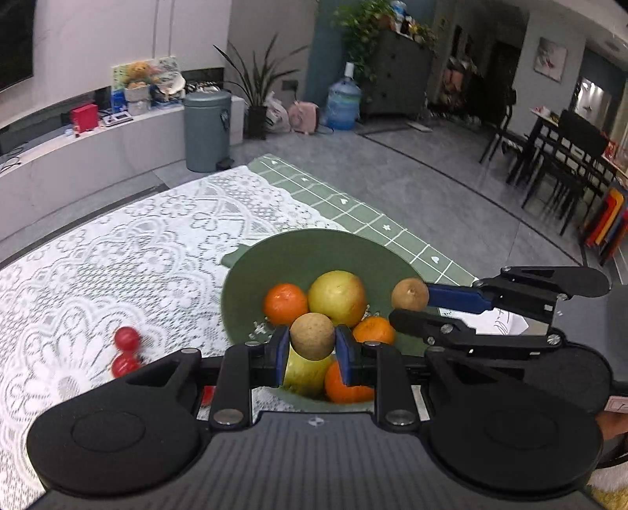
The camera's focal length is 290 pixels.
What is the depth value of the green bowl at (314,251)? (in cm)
32.7 cm.
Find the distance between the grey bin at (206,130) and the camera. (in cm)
127.0 cm.
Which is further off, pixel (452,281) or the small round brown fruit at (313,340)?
Pixel (452,281).
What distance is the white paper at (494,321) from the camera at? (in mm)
365 mm.
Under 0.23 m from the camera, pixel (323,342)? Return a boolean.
True
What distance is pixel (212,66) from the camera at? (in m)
1.473 m.
